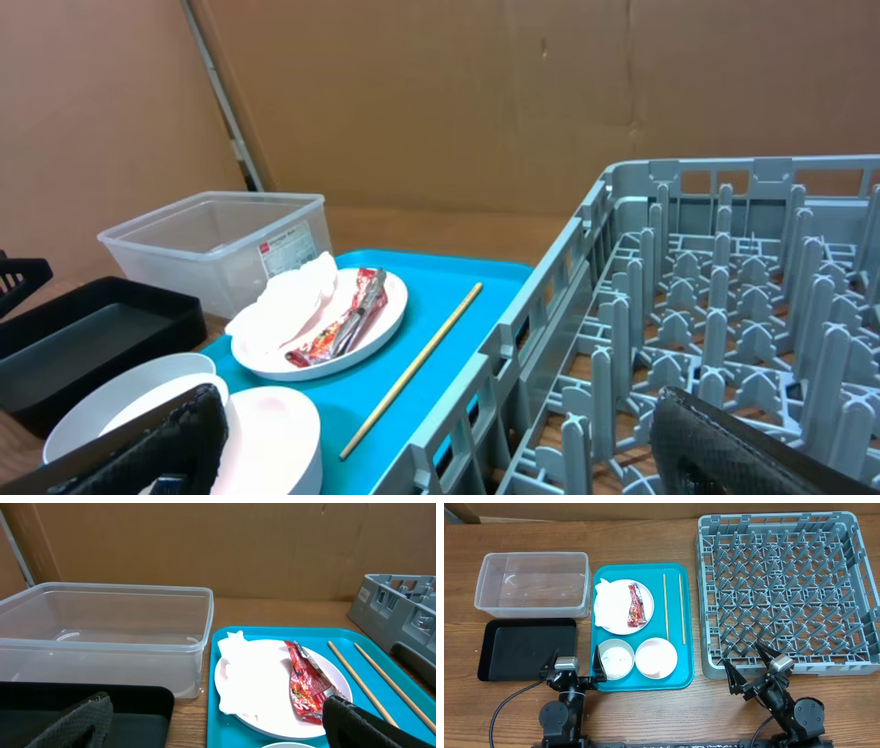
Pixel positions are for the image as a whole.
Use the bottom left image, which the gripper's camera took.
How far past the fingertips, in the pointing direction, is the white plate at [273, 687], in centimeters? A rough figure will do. 18 centimeters.
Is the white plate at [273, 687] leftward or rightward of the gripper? Right.
